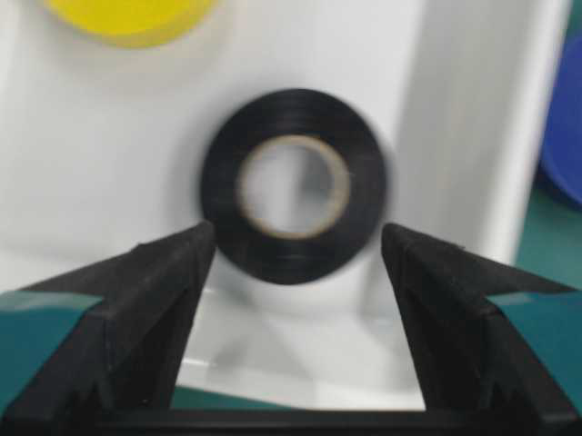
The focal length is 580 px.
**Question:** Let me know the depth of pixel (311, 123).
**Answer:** The depth of pixel (311, 123) is 20.4 cm.

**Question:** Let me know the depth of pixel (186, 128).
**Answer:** The depth of pixel (186, 128) is 22.7 cm.

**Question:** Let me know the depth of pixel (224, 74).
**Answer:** The depth of pixel (224, 74) is 22.6 cm.

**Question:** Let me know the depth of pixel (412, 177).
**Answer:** The depth of pixel (412, 177) is 21.9 cm.

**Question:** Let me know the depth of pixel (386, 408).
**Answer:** The depth of pixel (386, 408) is 18.8 cm.

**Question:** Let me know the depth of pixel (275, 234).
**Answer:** The depth of pixel (275, 234) is 20.6 cm.

